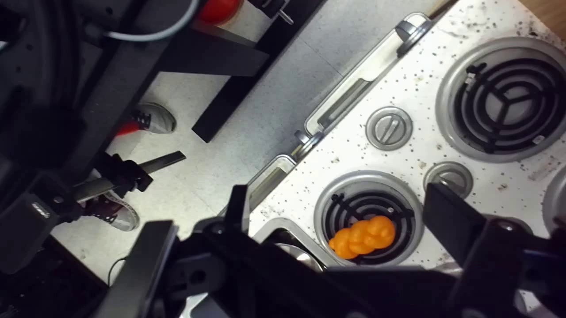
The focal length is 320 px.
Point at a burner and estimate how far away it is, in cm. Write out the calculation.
Pixel: (502, 93)
Edges: (501, 39), (501, 161)
Span in pixels = 161 - 39 = 122 px
Actual span ≈ 13.0 cm
Depth = focal length * actual span / span in pixels = 320 * 13.0 / 122 = 34.1 cm
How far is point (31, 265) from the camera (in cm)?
113.6
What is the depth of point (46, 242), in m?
1.226
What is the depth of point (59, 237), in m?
1.272
